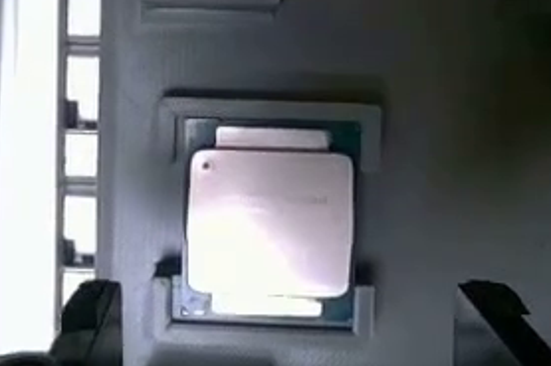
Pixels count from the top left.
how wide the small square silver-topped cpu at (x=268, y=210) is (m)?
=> Around 0.041 m across.
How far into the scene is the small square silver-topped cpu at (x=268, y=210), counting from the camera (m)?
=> 0.195 m or so.
